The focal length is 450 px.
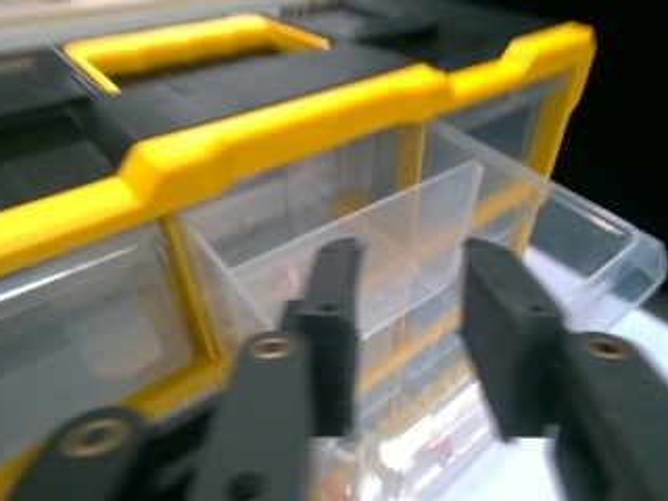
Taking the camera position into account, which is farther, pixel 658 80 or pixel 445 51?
pixel 658 80

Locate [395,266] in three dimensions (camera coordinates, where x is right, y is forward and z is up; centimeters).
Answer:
(2.6, 18.7, -0.6)

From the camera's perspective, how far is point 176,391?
193mm

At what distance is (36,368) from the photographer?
15.5 centimetres

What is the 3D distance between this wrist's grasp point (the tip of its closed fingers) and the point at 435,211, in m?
0.08

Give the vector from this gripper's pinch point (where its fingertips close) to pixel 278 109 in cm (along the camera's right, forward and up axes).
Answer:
(-3.7, 5.1, 5.8)

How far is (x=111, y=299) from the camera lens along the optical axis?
0.522 feet

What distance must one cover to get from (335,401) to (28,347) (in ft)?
0.38

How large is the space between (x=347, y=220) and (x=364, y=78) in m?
0.07

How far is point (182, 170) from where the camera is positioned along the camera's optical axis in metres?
0.14

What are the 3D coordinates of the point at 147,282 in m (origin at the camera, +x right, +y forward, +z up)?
(-0.066, 0.165, -0.011)

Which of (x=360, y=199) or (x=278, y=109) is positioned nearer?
(x=278, y=109)

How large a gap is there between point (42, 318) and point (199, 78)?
107 millimetres

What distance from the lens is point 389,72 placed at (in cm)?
19.3

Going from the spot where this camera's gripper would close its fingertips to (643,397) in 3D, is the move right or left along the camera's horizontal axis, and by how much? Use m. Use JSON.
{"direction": "right", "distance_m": 0.025}

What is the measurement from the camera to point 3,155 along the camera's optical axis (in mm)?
157

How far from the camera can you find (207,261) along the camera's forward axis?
0.14 meters

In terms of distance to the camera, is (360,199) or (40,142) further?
(360,199)

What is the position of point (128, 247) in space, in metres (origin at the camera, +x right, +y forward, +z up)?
(-0.065, 0.149, 0.001)

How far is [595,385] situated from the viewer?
0.200 ft

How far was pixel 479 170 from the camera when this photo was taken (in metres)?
0.19

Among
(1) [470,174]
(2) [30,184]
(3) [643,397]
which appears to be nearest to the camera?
(3) [643,397]

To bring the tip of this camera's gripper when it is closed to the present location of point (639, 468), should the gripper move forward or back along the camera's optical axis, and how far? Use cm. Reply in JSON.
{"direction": "back", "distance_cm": 6.5}

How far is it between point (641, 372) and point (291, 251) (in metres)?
0.10

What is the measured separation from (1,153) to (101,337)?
0.07 m

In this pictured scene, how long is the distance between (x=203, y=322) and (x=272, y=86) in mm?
98

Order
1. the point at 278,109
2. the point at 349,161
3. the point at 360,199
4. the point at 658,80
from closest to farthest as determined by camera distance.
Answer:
the point at 278,109 < the point at 349,161 < the point at 360,199 < the point at 658,80
